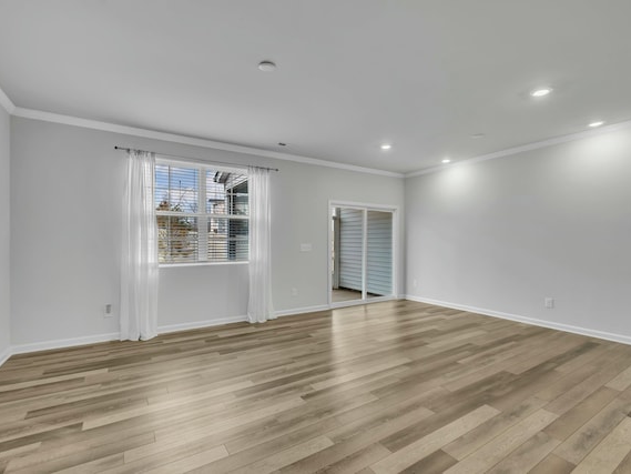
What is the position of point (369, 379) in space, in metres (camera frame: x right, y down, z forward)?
(0.51, 1.32, 2.94)

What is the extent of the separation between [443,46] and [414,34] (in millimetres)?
293

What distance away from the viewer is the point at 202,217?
4752 millimetres

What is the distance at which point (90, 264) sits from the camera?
3964mm

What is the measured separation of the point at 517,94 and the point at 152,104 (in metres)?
3.86

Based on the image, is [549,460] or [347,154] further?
[347,154]

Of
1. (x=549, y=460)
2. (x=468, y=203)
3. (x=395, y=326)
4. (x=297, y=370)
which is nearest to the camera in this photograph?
(x=549, y=460)

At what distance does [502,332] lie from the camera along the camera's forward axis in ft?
14.4

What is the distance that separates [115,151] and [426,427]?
4.60 meters

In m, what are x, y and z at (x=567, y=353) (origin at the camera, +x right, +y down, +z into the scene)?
(2.88, 1.33, 3.59)

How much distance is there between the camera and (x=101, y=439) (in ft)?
6.78

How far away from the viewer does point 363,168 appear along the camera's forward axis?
6.35m

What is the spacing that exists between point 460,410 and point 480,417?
14 centimetres

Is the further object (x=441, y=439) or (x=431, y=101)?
(x=431, y=101)

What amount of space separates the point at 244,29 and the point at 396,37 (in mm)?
1090

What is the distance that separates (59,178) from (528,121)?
5.81 m

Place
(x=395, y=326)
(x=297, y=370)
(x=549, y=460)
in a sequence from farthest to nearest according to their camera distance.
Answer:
(x=395, y=326) → (x=297, y=370) → (x=549, y=460)

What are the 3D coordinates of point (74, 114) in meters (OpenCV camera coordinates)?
(-2.87, -1.46, 3.77)

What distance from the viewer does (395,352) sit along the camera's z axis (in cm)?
363

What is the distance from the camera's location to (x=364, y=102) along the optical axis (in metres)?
3.39

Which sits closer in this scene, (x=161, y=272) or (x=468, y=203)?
(x=161, y=272)

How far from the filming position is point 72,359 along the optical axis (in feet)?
11.3

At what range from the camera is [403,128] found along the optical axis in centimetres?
417
